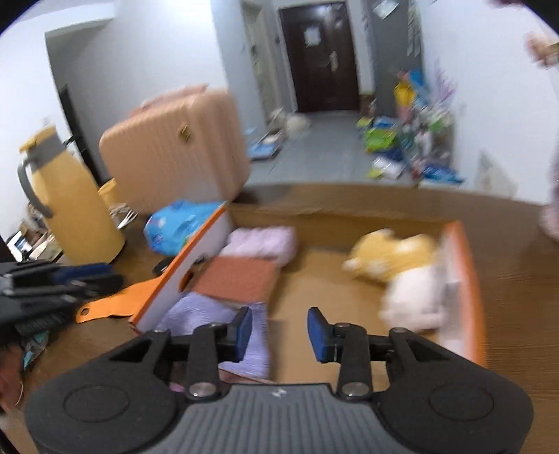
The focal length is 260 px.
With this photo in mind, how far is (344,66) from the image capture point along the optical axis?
3.33 m

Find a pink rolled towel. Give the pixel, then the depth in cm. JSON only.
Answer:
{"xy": [262, 243], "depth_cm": 34.5}

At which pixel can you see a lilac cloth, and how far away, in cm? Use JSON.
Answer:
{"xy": [210, 314], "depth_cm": 26.6}

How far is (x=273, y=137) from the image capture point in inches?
117.94

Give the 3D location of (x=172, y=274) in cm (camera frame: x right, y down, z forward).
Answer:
(-12.8, 2.7, 29.0)

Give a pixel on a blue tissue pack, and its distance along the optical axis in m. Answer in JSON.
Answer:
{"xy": [179, 223], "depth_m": 0.392}

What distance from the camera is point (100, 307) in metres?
0.36

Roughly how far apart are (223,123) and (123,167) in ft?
0.79

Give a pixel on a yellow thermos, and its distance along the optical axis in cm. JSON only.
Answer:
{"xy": [66, 199], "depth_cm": 34.1}

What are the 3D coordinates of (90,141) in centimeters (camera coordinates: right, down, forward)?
(-296.5, -172.2, 297.1)

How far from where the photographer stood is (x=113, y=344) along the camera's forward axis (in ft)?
0.97

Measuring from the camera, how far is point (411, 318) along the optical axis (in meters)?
0.23

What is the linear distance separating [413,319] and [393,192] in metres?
0.31

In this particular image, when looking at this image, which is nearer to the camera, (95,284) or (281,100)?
(95,284)

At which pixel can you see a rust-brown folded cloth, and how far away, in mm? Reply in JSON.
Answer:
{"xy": [238, 279], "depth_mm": 309}

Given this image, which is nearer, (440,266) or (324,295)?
(440,266)

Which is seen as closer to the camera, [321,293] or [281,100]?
[321,293]

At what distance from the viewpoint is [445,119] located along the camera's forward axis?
4.358ft

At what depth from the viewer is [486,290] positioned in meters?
0.26

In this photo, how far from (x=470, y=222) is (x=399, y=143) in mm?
2216

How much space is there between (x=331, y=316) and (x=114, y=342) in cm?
30.0

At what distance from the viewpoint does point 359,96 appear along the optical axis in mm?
3614
